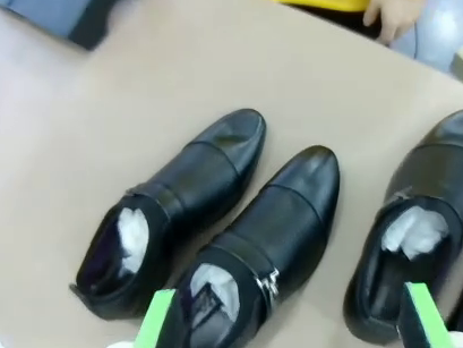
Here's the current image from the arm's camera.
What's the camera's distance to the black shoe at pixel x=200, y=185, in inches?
The estimated depth of the black shoe at pixel x=200, y=185 from the camera is 15.7 in.

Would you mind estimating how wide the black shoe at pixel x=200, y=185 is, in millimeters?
A grasp on the black shoe at pixel x=200, y=185 requires a jaw opening of about 73 mm.

